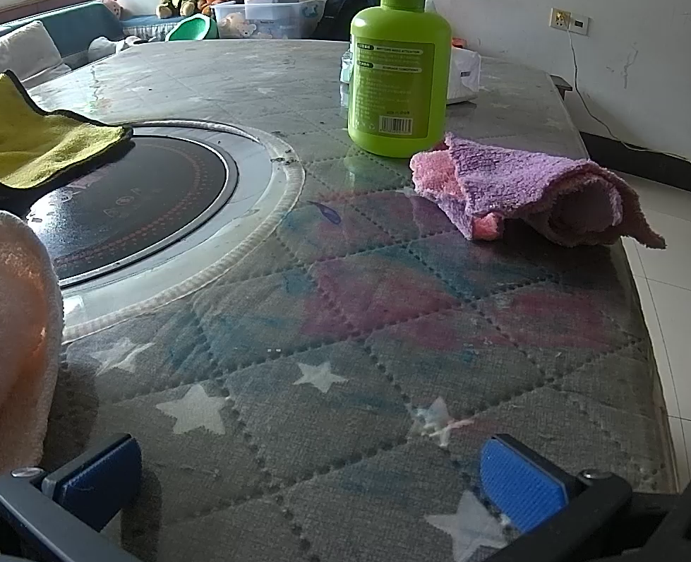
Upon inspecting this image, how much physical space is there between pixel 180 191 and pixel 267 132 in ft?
0.364

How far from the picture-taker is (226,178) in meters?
0.333

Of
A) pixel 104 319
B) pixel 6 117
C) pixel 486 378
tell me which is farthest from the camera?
pixel 6 117

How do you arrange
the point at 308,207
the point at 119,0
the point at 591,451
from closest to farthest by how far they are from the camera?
the point at 591,451 < the point at 308,207 < the point at 119,0

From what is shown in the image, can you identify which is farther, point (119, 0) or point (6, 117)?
point (119, 0)

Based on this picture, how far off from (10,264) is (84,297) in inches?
2.34

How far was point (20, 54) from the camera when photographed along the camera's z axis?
5.666 ft

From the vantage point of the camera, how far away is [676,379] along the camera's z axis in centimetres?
113.9

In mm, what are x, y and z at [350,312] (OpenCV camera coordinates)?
(2, 13, 212)

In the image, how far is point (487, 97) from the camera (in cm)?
53.0

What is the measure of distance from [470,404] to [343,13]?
7.526 feet

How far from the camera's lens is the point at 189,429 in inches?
6.23

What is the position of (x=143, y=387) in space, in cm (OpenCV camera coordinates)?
(-7.0, 3.7, 17.2)

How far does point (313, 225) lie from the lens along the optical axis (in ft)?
0.890

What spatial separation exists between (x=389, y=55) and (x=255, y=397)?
23.7 cm

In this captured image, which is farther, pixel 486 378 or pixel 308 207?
pixel 308 207

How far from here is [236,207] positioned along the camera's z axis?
29.3 cm

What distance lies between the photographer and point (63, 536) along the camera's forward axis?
6.5cm

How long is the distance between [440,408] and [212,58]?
2.192 ft

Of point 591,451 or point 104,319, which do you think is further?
point 104,319

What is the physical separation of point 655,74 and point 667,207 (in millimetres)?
598

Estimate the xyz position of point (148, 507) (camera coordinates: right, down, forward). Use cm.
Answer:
(-5.6, 6.4, 13.3)

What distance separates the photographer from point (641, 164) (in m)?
2.153
